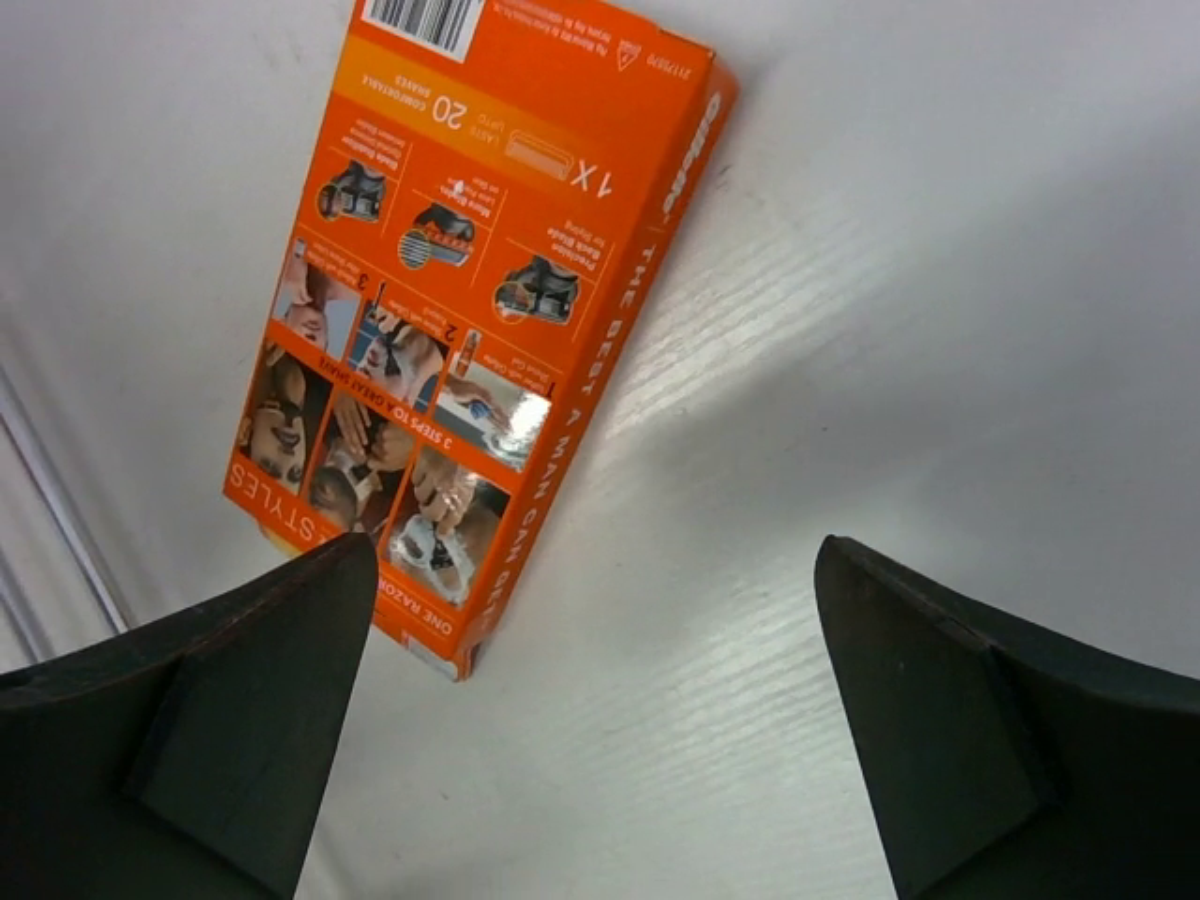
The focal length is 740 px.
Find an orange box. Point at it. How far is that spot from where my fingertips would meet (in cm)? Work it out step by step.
Where the fingertips would meet: at (581, 540), depth: about 14.9 cm
Orange box: at (514, 149), depth: about 18.1 cm
Forward = object depth - fingertip depth = 18.1 - 14.9 = 3.2 cm
Right of the fingertips: about -1.7 cm
Down from the fingertips: about -9.2 cm
Distance = sqrt(forward^2 + right^2 + down^2) = sqrt(3.2^2 + (-1.7)^2 + (-9.2)^2) = 9.9 cm
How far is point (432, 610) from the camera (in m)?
0.215
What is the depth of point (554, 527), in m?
0.221
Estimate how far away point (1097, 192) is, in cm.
15.5
